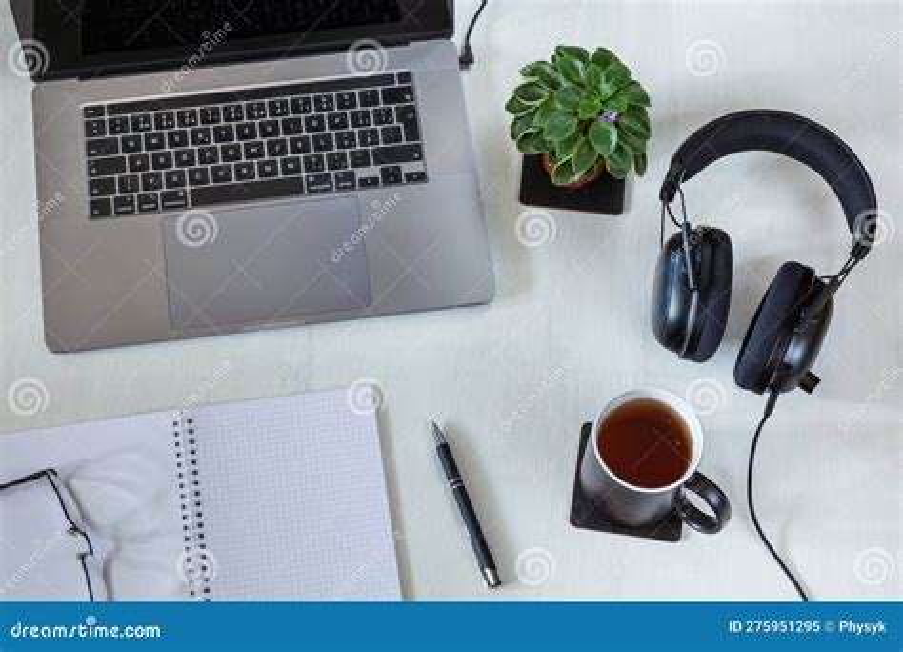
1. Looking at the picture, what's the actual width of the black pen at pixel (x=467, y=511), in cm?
The real-world width of the black pen at pixel (x=467, y=511) is close to 1.0 cm.
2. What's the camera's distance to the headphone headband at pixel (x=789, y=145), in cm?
The camera is separated from the headphone headband at pixel (x=789, y=145) by 124.5 cm.
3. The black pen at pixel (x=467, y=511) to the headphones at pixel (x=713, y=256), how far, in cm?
In the real scene, the black pen at pixel (x=467, y=511) and the headphones at pixel (x=713, y=256) are separated by 27.2 cm, point to point.
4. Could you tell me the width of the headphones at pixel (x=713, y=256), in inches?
The width of the headphones at pixel (x=713, y=256) is 5.7 in.
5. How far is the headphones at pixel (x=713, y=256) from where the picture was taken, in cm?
The headphones at pixel (x=713, y=256) is at a depth of 123.3 cm.
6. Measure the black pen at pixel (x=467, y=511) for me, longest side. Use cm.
Tip to tip, the black pen at pixel (x=467, y=511) measures about 13.5 cm.
